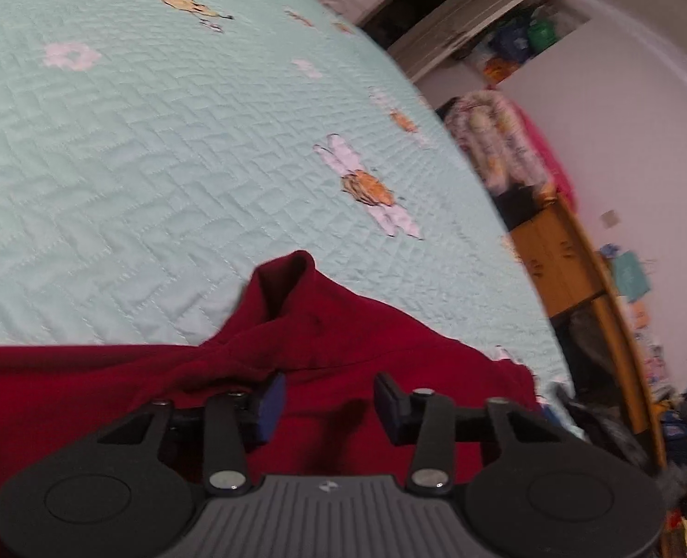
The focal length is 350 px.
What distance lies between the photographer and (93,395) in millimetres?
82

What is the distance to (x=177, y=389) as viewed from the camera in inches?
4.06

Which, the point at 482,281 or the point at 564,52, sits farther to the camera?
the point at 564,52

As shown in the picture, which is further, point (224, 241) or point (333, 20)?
point (333, 20)

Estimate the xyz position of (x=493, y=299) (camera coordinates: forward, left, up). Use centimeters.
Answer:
(48.0, -22.5, -2.9)

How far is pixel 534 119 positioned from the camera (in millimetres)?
1868

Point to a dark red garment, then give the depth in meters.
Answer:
[103,399], 0.084 meters

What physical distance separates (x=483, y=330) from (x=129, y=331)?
15.14 inches

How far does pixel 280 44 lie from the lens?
1.463 ft

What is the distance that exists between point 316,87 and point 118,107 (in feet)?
1.07

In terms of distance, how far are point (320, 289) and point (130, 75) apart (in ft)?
0.73

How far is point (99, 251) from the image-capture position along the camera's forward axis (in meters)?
0.13

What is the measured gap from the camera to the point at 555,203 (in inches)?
49.85

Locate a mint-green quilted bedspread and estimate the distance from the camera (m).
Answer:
(126,168), 0.158 m

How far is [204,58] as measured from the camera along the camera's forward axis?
0.27 meters

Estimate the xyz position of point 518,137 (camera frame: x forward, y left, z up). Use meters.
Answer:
(1.328, -0.802, 0.654)

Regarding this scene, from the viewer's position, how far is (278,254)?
213mm

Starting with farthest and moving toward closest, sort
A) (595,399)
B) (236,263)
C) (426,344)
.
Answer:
(595,399) → (426,344) → (236,263)

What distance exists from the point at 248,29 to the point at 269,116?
0.817 feet
